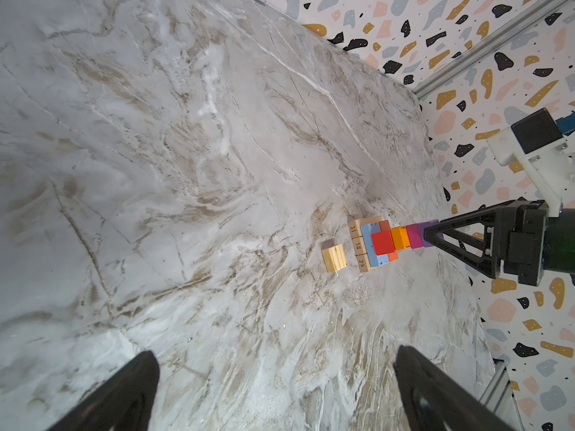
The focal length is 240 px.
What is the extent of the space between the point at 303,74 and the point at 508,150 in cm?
29.6

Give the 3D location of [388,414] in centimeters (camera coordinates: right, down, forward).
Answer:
(14.0, 26.0, 33.4)

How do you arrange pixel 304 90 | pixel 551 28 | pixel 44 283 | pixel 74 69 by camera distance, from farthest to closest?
pixel 551 28 > pixel 304 90 > pixel 74 69 > pixel 44 283

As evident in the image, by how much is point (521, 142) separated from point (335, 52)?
14.61 inches

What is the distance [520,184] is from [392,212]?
1.298 feet

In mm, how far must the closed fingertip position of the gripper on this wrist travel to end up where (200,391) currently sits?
159

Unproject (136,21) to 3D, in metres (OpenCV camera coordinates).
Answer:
(-0.156, -0.187, 0.256)

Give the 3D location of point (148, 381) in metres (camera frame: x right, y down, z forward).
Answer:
(-0.050, 0.056, 0.084)

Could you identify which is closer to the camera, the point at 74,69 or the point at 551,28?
the point at 74,69

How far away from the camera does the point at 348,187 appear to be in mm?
411

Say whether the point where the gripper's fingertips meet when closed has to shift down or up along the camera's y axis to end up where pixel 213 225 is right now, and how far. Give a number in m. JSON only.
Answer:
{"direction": "up", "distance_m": 0.045}

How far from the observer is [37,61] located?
194 mm

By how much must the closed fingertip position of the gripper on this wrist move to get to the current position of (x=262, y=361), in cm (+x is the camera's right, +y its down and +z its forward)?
(-2.2, 8.6, 15.2)

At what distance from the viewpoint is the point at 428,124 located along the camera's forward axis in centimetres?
76.5

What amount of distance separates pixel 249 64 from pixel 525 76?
0.68 m

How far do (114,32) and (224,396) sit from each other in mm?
339

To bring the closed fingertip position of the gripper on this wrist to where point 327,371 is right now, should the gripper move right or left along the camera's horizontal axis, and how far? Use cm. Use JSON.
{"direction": "right", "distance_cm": 5.2}

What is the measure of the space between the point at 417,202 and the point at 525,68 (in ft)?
1.32

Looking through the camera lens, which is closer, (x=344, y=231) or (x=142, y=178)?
(x=142, y=178)

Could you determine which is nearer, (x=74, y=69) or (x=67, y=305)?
(x=67, y=305)

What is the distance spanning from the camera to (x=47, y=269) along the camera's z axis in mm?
166

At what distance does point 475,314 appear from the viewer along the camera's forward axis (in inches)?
24.11

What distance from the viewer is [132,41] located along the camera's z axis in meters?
0.25

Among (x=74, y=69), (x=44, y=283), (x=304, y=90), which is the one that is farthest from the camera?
(x=304, y=90)

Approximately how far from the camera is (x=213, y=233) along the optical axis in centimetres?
24.7

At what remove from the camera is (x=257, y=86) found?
340 mm

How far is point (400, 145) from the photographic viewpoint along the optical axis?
0.58m
